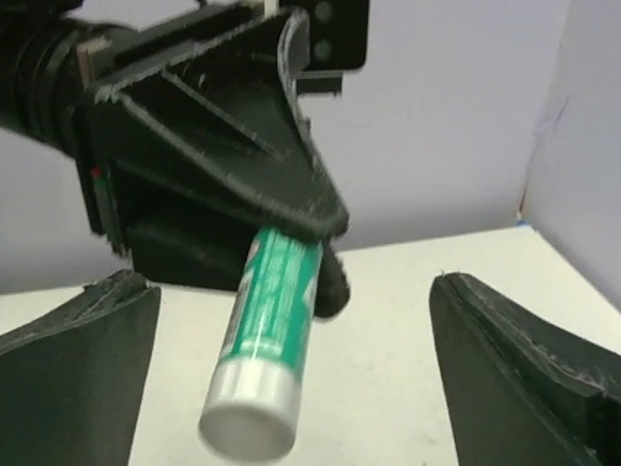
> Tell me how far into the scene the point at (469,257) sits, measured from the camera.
Estimated at 791 mm.
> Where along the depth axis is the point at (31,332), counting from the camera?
Estimated at 103 mm.
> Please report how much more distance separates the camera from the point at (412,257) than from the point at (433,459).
245 mm, approximately.
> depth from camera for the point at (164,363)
I'd say 620 mm.
